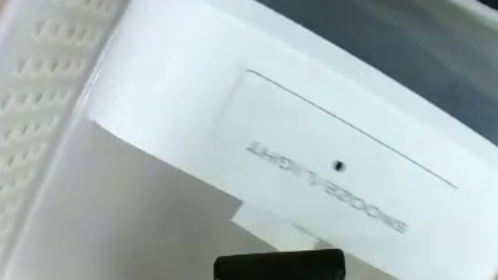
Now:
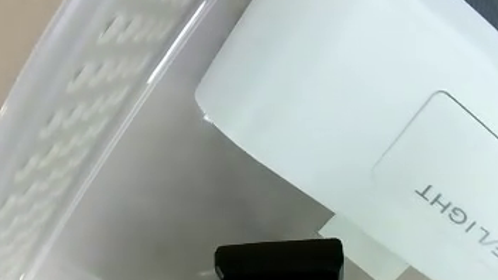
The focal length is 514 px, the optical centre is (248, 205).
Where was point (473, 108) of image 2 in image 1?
[277, 79]
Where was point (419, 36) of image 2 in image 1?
[225, 34]
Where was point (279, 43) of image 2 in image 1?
[130, 58]
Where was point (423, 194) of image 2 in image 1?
[255, 151]
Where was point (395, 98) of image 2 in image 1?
[215, 82]
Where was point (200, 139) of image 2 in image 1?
[122, 154]
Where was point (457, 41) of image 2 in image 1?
[255, 32]
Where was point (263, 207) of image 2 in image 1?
[182, 205]
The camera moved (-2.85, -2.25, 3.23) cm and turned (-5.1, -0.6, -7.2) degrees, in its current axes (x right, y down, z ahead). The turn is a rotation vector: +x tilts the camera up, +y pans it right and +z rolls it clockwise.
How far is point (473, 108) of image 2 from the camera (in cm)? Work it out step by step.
Same point in image 1: (277, 79)
Lens distortion: too large to triangulate
Estimated depth ≈ 8.7 cm
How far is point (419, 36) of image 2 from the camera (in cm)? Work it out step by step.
Same point in image 1: (225, 34)
Lens distortion: too large to triangulate
Estimated depth ≈ 8.3 cm
